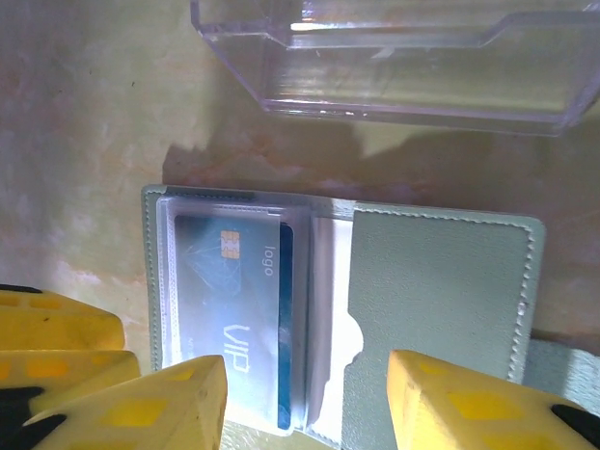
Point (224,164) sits 16.1 cm from the camera.
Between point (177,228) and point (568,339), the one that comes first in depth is point (568,339).
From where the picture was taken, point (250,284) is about 15.0 cm away.
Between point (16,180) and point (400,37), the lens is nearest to point (400,37).
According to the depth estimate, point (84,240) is 20.4 cm from the camera.
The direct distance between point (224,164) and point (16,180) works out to 14.7 cm.
